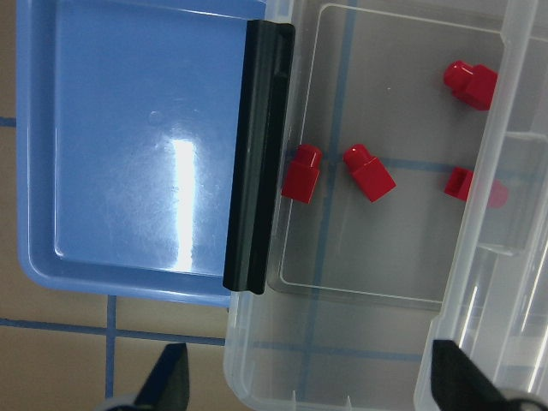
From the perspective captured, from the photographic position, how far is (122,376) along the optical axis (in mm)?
488

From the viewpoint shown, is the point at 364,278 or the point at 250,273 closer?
the point at 250,273

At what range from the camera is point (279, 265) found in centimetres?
46.0

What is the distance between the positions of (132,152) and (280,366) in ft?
1.003

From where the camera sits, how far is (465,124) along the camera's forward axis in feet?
1.416

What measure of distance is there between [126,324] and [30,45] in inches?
12.40

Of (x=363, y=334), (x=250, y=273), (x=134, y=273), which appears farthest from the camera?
(x=363, y=334)

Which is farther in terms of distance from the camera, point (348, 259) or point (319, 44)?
point (348, 259)

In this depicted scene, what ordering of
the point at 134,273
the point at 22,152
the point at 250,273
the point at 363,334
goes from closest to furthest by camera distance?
the point at 250,273 < the point at 22,152 < the point at 134,273 < the point at 363,334

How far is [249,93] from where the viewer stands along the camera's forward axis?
248mm

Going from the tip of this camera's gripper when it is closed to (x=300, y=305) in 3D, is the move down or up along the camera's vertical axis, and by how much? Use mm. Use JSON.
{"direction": "down", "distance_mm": 59}

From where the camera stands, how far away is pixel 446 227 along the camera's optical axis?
45.5cm

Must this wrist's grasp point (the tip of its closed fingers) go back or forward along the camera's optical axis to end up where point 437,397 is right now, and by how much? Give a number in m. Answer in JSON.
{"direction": "back", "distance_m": 0.020}

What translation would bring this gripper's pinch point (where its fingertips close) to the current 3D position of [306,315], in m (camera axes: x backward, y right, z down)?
(-0.314, 0.024, 0.072)

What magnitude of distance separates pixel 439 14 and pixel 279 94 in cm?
26.4

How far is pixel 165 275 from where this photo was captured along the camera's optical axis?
17.90 inches

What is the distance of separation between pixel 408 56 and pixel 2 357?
0.585m

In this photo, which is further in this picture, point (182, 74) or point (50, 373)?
point (50, 373)

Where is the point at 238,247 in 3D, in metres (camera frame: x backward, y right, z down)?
(-0.266, -0.025, 0.027)

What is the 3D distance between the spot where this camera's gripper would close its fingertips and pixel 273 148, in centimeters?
13.4

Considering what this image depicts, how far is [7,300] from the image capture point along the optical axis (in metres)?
0.464

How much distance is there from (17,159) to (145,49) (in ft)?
0.564

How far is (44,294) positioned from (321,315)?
32.7cm

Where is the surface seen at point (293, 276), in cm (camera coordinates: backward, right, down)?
(-46.4, 2.0, 8.2)

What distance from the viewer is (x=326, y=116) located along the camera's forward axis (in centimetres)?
42.7

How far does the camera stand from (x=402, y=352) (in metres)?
0.488

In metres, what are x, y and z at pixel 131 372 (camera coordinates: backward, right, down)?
(-0.487, -0.178, 0.204)
